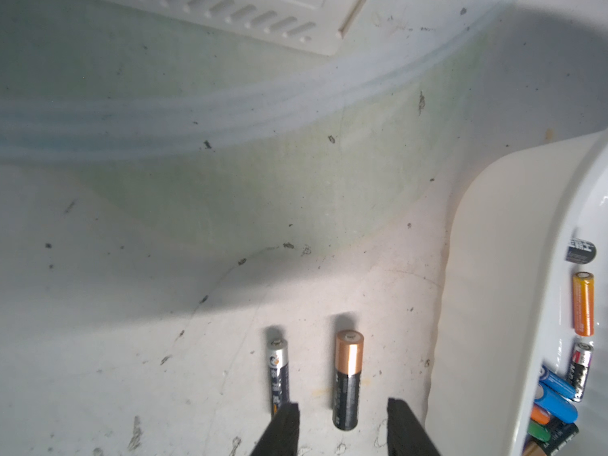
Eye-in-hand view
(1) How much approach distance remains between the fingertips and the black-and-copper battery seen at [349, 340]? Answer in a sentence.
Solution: In the pointing direction, the distance still to close between the jaws and the black-and-copper battery seen at [349, 340] is 1.5 inches.
